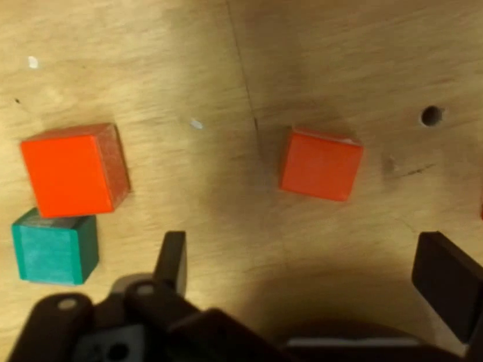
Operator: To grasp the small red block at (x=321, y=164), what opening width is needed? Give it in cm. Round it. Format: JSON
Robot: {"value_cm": 3}
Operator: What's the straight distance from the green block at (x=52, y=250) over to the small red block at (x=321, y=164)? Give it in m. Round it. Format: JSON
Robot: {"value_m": 0.14}
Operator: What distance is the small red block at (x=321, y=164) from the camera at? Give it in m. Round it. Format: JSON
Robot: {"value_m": 0.19}
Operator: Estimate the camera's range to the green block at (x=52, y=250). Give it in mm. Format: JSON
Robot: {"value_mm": 213}
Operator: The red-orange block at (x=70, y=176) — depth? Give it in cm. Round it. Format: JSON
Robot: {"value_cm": 19}
